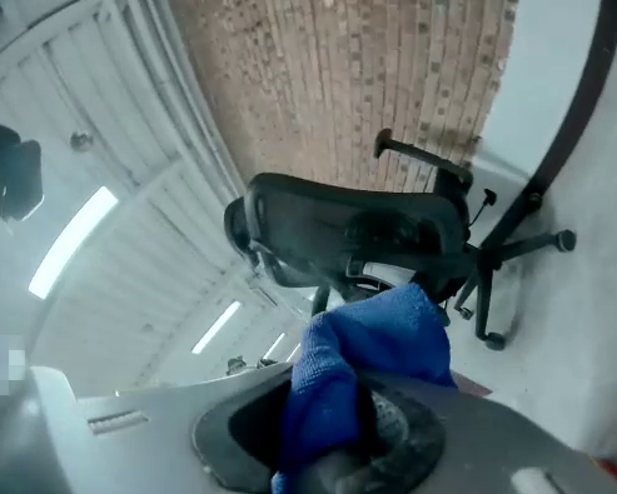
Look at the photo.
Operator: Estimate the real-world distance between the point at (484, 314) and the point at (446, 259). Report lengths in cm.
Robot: Estimated: 28 cm.
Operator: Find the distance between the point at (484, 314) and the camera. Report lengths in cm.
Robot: The depth is 45 cm.
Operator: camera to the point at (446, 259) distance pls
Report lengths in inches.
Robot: 18 in from the camera.
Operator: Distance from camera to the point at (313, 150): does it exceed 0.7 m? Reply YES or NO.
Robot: YES
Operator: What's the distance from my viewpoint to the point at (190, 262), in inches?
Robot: It's 97 in away.
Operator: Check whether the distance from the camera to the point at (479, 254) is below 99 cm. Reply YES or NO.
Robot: YES
